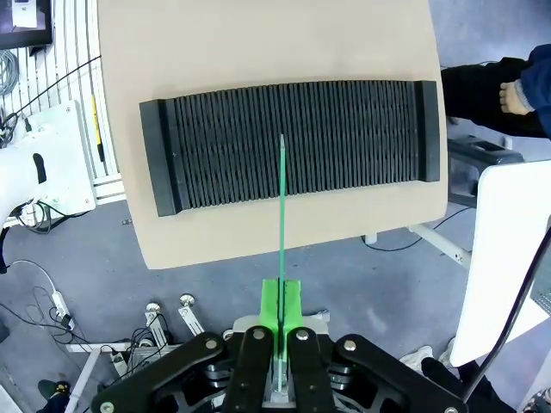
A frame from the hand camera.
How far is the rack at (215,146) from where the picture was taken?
about 46 cm

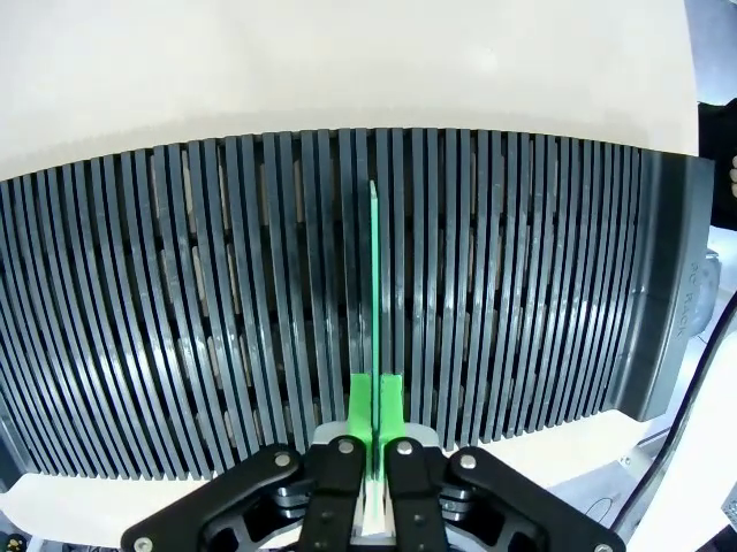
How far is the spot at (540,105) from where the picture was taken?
about 20 cm

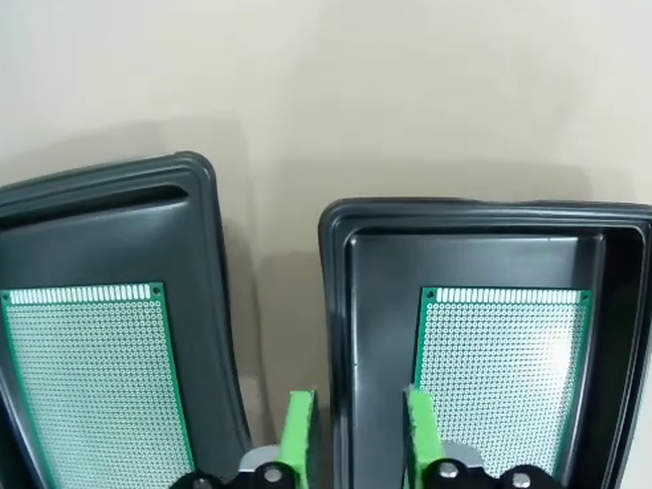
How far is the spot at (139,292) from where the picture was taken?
about 17 cm

